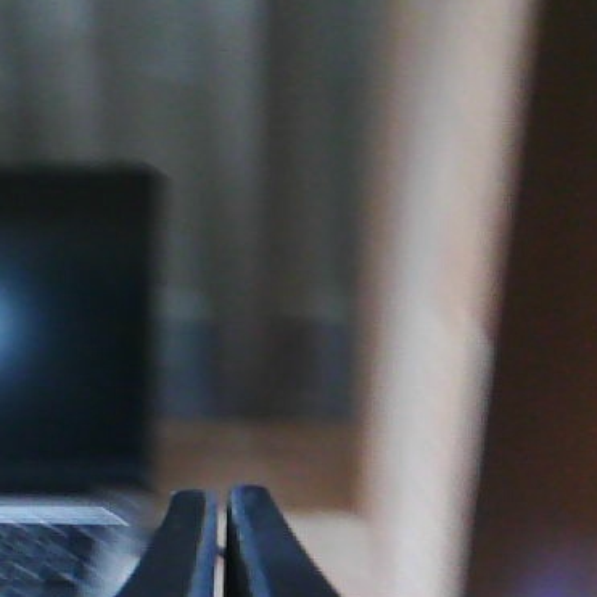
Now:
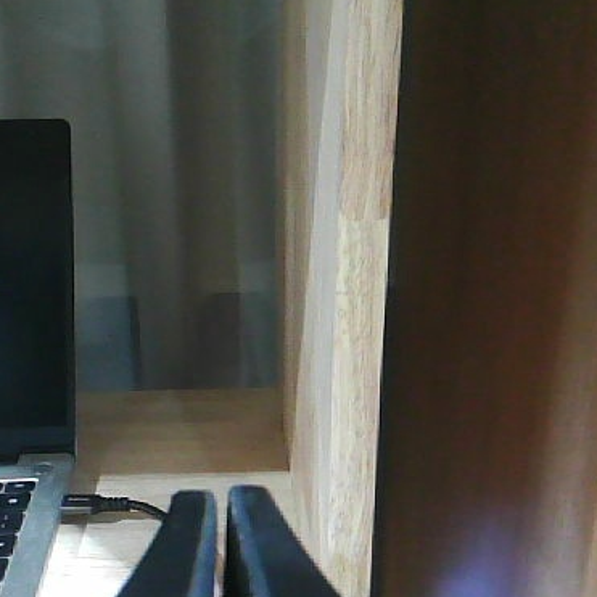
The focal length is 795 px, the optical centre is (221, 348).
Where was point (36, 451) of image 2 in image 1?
[107, 483]
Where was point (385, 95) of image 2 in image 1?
[483, 194]
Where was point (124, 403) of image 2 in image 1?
[197, 432]
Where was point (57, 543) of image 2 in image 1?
hidden
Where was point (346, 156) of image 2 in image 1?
[439, 252]
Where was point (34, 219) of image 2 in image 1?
[119, 255]
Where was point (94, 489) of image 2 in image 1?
hidden
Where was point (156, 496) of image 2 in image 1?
hidden
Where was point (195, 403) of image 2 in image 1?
[267, 437]
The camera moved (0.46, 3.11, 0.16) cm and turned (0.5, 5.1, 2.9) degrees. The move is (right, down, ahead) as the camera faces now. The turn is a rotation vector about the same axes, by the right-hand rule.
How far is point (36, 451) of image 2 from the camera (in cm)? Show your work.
In image 1: (107, 483)
Lens distortion: small
With the camera's turn undone = (107, 483) rotated by (-0.5, -5.1, -2.9) degrees = (41, 500)
Shift in y = 500 - 451 = 49 px
Pixels from centre = 500 - 348 = 152 px
Depth = (focal length * move down - pixels from centre * move ahead) / shift = (795 * 3.11 - 152 * 0.16) / 49 = (2472.45 - 24.32) / 49 = 2448.13 / 49 = 50.0 cm
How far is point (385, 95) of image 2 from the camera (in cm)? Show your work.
In image 1: (483, 194)
Lens distortion: small
With the camera's turn undone = (483, 194) rotated by (-0.5, -5.1, -2.9) degrees = (399, 194)
Shift in y = 194 - 95 = 99 px
Pixels from centre = 194 - 348 = -154 px
Depth = (focal length * move down - pixels from centre * move ahead) / shift = (795 * 3.11 - (-154) * 0.16) / 99 = (2472.45 - (-24.64)) / 99 = 2497.09 / 99 = 25.2 cm
